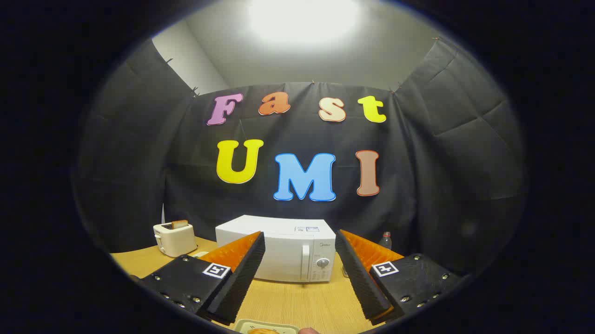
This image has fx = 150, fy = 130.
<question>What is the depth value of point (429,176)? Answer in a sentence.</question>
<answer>The depth is 640 mm.</answer>
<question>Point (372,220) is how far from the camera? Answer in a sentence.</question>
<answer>It's about 751 mm away.</answer>
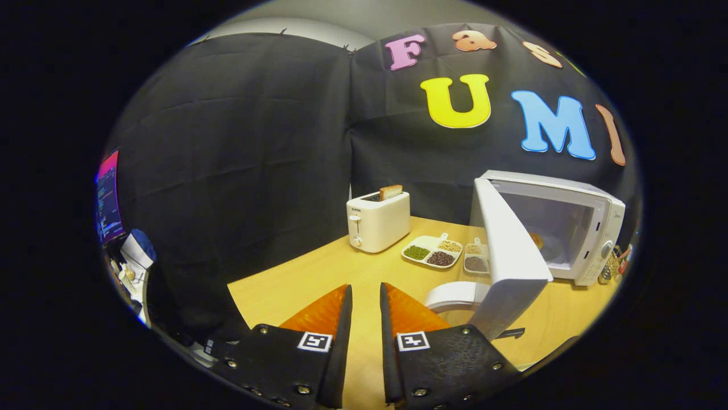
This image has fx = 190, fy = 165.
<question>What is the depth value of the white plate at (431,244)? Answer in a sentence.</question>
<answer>The depth is 537 mm.</answer>
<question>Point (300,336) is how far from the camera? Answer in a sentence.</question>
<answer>It's about 64 mm away.</answer>
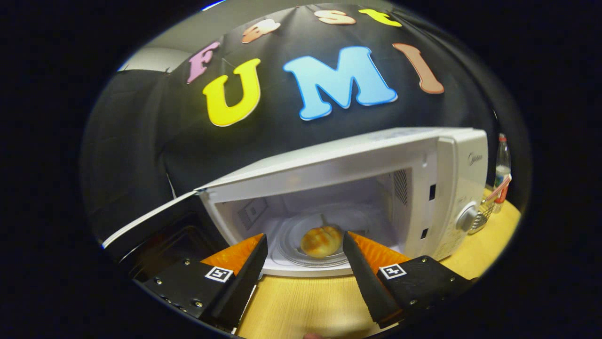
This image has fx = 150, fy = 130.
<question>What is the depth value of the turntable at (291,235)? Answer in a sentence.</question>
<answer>The depth is 310 mm.</answer>
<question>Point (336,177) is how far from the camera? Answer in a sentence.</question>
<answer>It's about 127 mm away.</answer>
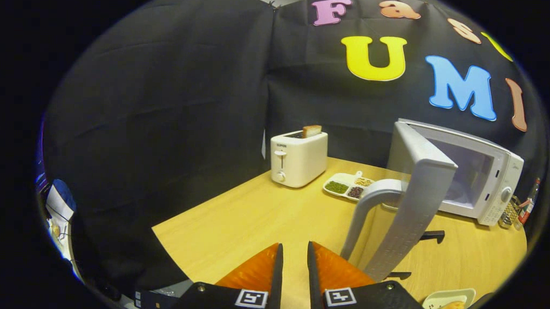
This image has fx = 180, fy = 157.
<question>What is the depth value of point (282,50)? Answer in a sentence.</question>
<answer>The depth is 862 mm.</answer>
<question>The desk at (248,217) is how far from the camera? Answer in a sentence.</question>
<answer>It's about 388 mm away.</answer>
